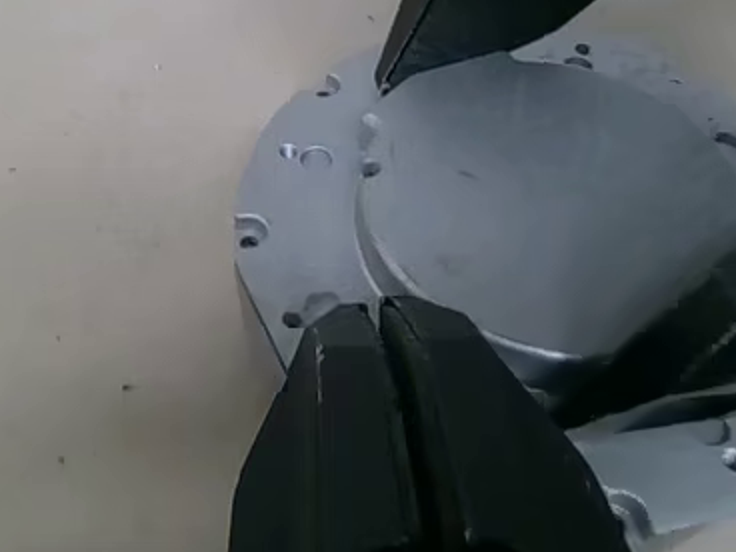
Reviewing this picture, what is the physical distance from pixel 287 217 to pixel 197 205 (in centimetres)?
3.3

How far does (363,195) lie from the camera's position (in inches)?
4.84

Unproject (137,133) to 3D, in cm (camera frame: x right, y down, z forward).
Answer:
(-4.7, -2.9, 15.7)

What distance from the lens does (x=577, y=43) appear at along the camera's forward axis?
0.15m

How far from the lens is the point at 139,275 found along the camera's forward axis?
13.9 cm

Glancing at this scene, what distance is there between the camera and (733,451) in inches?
3.99

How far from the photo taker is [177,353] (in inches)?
5.18

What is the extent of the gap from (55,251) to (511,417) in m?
0.10

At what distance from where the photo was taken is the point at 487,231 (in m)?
0.12

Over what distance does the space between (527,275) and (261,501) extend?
0.194 ft

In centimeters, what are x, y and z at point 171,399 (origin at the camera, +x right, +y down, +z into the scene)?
(-3.2, 2.0, 12.7)

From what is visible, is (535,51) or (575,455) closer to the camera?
(575,455)

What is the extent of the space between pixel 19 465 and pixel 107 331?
0.03m

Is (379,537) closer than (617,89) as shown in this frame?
Yes

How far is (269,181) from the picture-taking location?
0.13 metres

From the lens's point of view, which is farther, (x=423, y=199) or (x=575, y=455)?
(x=423, y=199)

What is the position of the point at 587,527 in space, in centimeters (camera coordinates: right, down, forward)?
(1.7, 2.0, 6.5)

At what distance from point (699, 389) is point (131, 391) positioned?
0.271ft

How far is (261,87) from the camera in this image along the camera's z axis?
0.16m

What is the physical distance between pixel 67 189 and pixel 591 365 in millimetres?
101

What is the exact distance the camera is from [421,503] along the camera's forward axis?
0.07 meters
